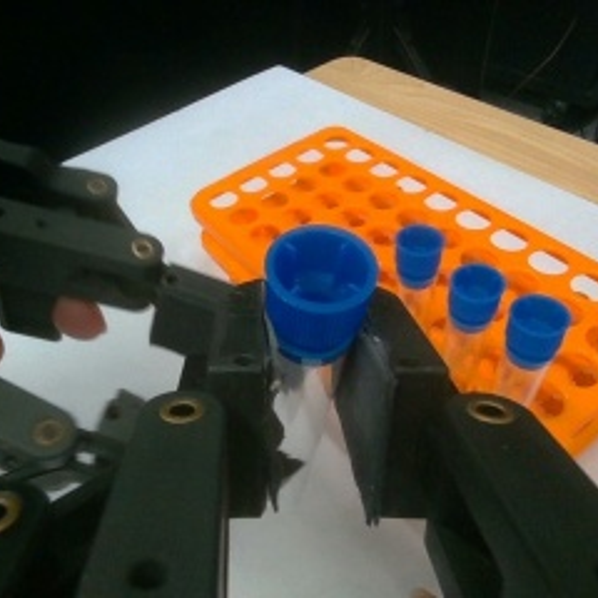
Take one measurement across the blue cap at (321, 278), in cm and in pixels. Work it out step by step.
Real span ≈ 1.8 cm
Opposite edges: (321, 227), (321, 362)
Span in the image = 362 − 227 = 135 px
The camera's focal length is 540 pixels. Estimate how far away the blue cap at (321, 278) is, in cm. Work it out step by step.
Distance from the camera = focal length × real span / span in the image = 540 × 1.8 / 135 = 7.2 cm
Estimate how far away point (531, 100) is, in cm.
144.9
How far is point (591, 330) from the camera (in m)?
0.23
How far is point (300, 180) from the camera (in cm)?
33.7
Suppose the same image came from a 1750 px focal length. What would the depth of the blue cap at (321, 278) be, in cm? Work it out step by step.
Distance from the camera = focal length × real span / span in the image = 1750 × 1.8 / 135 = 23.3 cm
